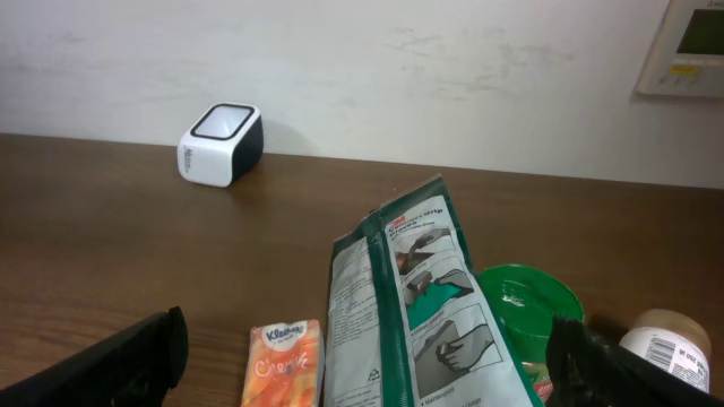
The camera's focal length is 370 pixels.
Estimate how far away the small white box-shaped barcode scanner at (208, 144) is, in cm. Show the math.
Actual size ~ 12.2 cm
Opposite edges: (179, 144), (263, 144)
Size in the image = 263 - 179 = 84 px
Depth = focal length * actual size / size in the image = 370 * 12.2 / 84 = 53.7 cm
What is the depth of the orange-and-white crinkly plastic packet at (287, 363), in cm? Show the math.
Actual size ~ 5.4 cm
Opposite edges: (248, 363), (322, 363)
Size in the image = 322 - 248 = 74 px
Depth = focal length * actual size / size in the image = 370 * 5.4 / 74 = 27.0 cm
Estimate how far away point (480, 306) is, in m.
0.217
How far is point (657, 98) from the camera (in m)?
0.533
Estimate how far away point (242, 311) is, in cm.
32.7
